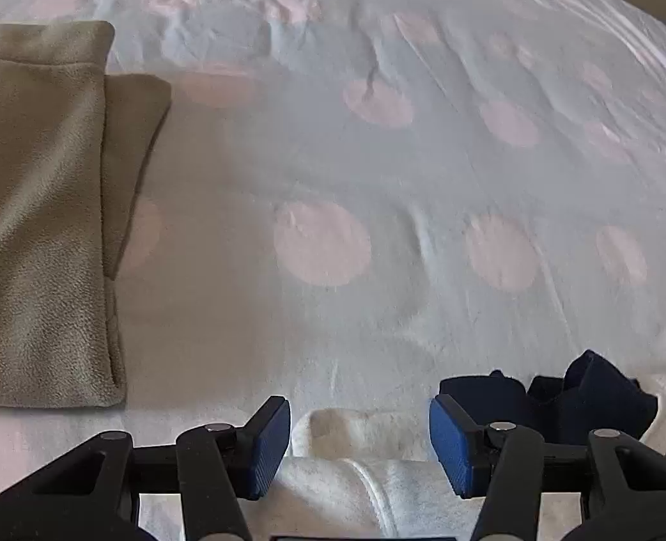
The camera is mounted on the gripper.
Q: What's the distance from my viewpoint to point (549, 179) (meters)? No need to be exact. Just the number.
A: 0.45
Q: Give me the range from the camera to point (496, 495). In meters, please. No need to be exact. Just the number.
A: 0.07
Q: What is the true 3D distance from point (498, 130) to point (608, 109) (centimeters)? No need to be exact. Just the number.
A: 24
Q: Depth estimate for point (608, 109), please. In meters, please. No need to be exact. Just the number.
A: 0.56
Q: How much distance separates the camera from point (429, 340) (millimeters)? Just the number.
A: 326
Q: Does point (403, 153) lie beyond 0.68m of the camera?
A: No
